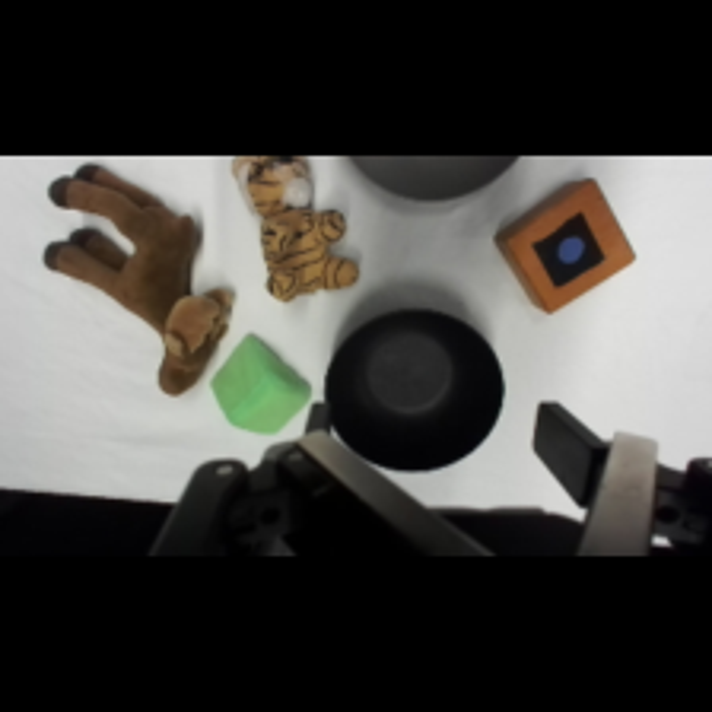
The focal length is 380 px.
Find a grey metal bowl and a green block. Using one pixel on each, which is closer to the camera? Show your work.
Grey metal bowl: pixel (430, 173), depth ≈ 36.4 cm
Green block: pixel (259, 386), depth ≈ 40.6 cm
Compare the depths: 36.4 < 40.6
Closer: grey metal bowl
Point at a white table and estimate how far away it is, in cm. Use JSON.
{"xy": [96, 414], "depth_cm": 47.6}
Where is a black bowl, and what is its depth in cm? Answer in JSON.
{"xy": [414, 386], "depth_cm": 44.4}
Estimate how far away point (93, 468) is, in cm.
50.3
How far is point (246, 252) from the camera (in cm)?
40.6
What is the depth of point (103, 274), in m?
0.373
